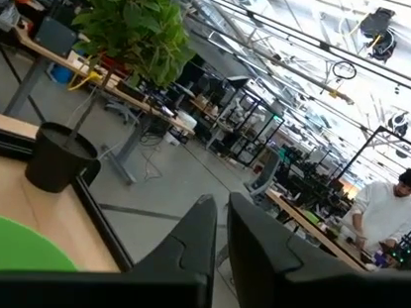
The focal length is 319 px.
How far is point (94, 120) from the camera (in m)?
3.912
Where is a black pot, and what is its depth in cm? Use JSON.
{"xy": [62, 159], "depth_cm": 56.8}
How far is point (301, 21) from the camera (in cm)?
454.0
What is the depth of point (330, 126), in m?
4.604
